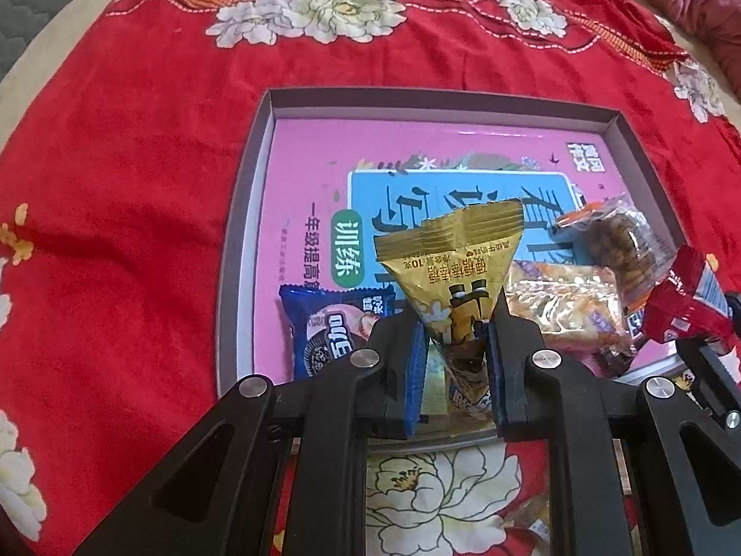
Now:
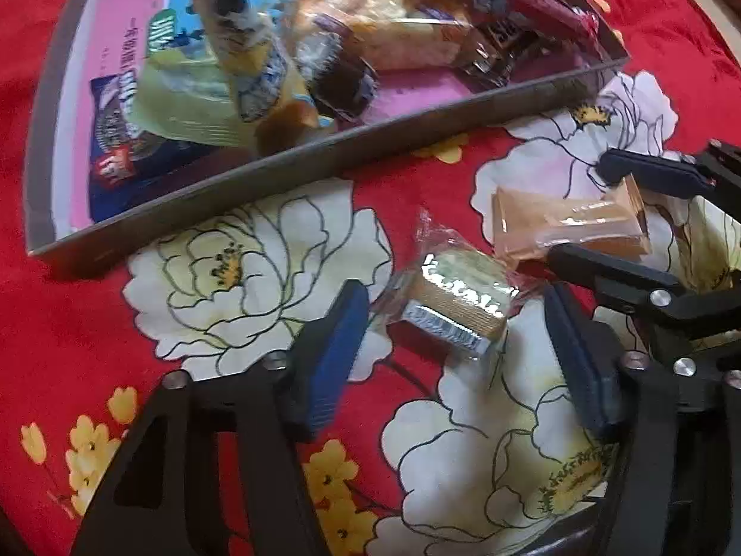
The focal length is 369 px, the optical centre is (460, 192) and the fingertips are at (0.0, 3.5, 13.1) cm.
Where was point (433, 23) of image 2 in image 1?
[600, 332]
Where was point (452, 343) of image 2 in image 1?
[544, 539]
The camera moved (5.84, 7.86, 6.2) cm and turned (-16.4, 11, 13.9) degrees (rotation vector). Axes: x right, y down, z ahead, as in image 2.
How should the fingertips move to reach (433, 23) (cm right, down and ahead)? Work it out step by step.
Same point in image 1: (600, 332)
Lens distortion: too large to triangulate
Depth by eye ≈ 14.6 cm
Right of the camera ≈ -1.1 cm
Down from the camera ≈ -7.2 cm
Offset = (right, down, depth) − fingertips = (-1.1, -7.2, 14.6) − (0.0, 3.5, 13.1) = (-1.1, -10.7, 1.5) cm
Would the fingertips close on that exact spot? no
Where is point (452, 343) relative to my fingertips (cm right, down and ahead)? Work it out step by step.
Same point in image 1: (544, 539)
Lens distortion: too large to triangulate
Depth by eye ≈ 11.8 cm
Right of the camera ≈ -0.3 cm
Down from the camera ≈ 5.1 cm
Offset = (right, down, depth) − fingertips = (-0.3, 5.1, 11.8) − (0.0, 3.5, 13.1) = (-0.3, 1.6, -1.3) cm
Would the fingertips close on that exact spot? maybe
